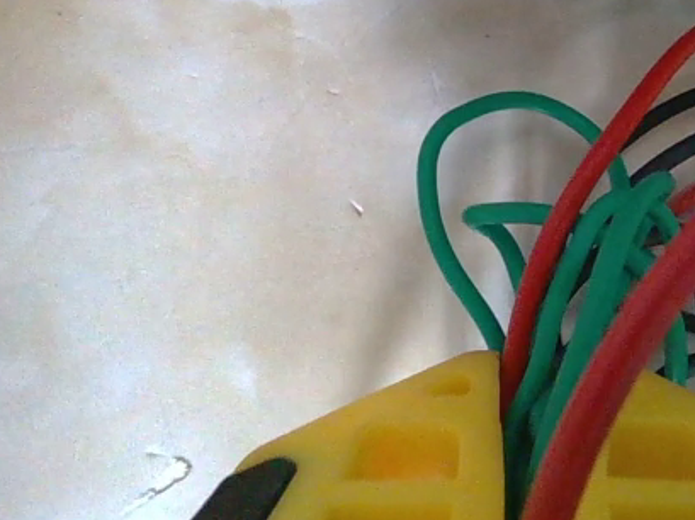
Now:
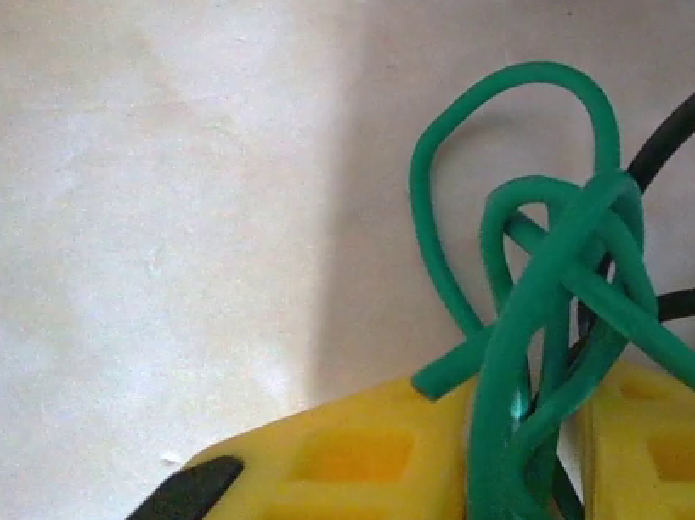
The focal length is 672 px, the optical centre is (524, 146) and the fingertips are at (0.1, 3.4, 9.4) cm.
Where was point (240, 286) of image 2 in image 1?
[206, 296]
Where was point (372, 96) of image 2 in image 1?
[316, 119]
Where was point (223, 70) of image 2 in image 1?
[177, 105]
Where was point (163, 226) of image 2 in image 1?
[133, 248]
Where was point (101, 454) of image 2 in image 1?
[90, 455]
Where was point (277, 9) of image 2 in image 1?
[224, 46]
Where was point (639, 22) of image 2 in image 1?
[549, 40]
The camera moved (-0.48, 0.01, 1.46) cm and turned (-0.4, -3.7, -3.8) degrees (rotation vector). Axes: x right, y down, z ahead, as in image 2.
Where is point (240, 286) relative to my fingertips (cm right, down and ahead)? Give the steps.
Same point in image 1: (206, 296)
Lens distortion: small
With the camera's turn undone = (206, 296) rotated by (0.4, 3.7, 3.8) degrees = (249, 268)
Disparity in y = 268 − 286 = -18 px
Pixels from centre = 268 − 146 = 122 px
Depth = (focal length × move down − pixels from centre × move ahead) ÷ disparity = (672 × 0.01 − 122 × 1.46) ÷ (-18) = (6.72 − 178.12) ÷ (-18) = -171.4 ÷ (-18) = 9.5 cm
Right of the camera = (x − centre x) × depth ÷ focal length = (240 − 524) × 9.5 ÷ 672 = -4.0 cm
Down from the camera = (y − centre y) × depth ÷ focal length = (286 − 146) × 9.5 ÷ 672 = 2.0 cm
Offset = (right, down, depth) − fingertips = (-4.0, 2.0, 9.5) − (0.1, 3.4, 9.4) = (-4.1, -1.4, 0.1) cm
Between the fingers? maybe
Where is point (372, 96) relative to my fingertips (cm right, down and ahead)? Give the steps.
Same point in image 1: (316, 119)
Lens distortion: small
With the camera's turn undone = (316, 119) rotated by (0.4, 3.7, 3.8) degrees = (365, 103)
Disparity in x = 365 − 372 = -7 px, too small to triangulate
Estimated depth ≈ 10.1 cm
Right of the camera = (x − centre x) × depth ÷ focal length = (372 − 524) × 10.1 ÷ 672 = -2.3 cm
Down from the camera = (y − centre y) × depth ÷ focal length = (96 − 146) × 10.1 ÷ 672 = -0.8 cm
Offset = (right, down, depth) − fingertips = (-2.3, -0.8, 10.1) − (0.1, 3.4, 9.4) = (-2.4, -4.2, 0.7) cm
Between the fingers? no
